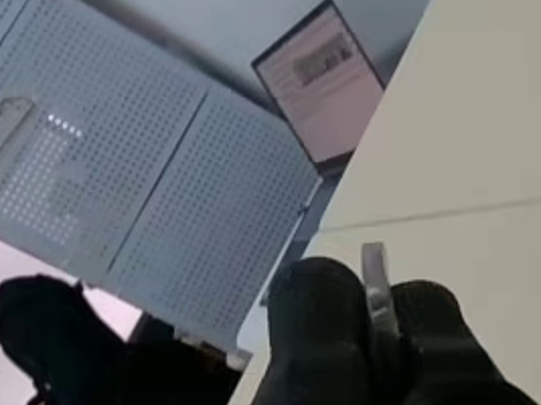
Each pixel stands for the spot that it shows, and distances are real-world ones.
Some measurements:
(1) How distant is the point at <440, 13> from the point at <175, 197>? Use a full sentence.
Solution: The straight-line distance between the point at <175, 197> and the point at <440, 13> is 0.86 metres.
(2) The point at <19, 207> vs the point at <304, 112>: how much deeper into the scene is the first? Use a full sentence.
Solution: From the camera, the point at <19, 207> is more distant than the point at <304, 112> by 0.24 metres.
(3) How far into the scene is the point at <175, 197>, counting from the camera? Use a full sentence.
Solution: The depth of the point at <175, 197> is 1.53 metres.
